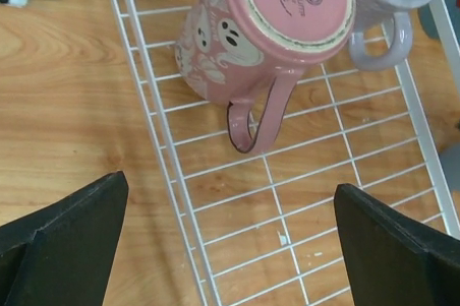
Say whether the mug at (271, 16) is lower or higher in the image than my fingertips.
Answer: Higher.
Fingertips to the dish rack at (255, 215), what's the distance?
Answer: 8.9in.
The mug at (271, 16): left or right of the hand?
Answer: Right.
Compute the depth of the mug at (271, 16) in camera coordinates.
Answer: 8.4in.
